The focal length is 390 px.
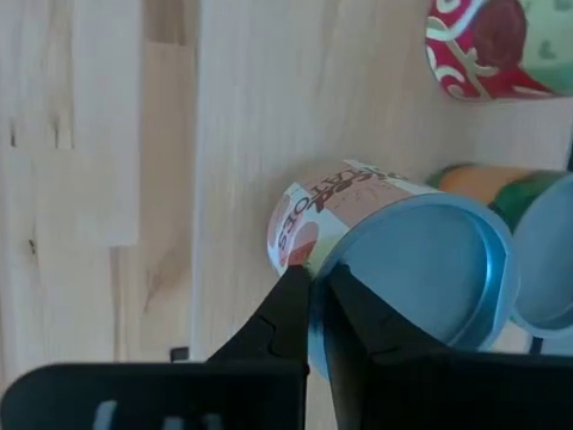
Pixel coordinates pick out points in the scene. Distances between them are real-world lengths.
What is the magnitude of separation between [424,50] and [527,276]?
0.10 meters

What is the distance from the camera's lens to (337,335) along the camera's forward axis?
7.6 centimetres

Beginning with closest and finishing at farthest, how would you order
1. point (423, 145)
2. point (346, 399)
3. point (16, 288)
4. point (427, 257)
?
point (346, 399), point (427, 257), point (423, 145), point (16, 288)

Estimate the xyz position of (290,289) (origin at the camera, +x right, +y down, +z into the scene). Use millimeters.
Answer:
(1, 17, 85)

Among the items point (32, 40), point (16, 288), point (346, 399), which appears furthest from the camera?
point (16, 288)

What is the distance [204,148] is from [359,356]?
10.8cm

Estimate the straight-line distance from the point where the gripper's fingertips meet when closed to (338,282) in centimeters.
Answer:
2.1

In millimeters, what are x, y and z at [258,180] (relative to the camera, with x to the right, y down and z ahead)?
(-12, -14, 158)

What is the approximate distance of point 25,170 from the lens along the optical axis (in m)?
0.25

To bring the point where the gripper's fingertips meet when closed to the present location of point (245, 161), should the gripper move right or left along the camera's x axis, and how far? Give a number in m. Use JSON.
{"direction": "left", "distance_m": 0.022}

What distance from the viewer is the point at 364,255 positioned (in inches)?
4.54

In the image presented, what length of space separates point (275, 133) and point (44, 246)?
210 millimetres

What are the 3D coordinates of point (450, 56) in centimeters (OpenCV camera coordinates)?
(7.1, -6.9, 17.0)

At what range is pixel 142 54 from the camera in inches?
10.35

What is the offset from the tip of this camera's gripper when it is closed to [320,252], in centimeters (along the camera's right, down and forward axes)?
(0.3, -0.9, -0.7)

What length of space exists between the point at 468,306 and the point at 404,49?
10.9 cm

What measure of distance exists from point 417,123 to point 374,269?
89 millimetres

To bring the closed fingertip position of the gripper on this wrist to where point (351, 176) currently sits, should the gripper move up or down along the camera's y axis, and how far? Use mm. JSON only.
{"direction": "up", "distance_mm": 32}

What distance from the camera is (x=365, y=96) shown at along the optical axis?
0.17 m

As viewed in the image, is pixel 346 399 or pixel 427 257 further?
pixel 427 257

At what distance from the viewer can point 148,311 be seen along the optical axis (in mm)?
303

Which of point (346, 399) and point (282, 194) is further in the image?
point (282, 194)

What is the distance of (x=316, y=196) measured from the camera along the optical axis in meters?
0.13

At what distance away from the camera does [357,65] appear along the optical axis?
161 mm

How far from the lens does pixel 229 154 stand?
0.498 ft

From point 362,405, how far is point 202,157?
4.40 inches

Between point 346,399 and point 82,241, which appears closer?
point 346,399
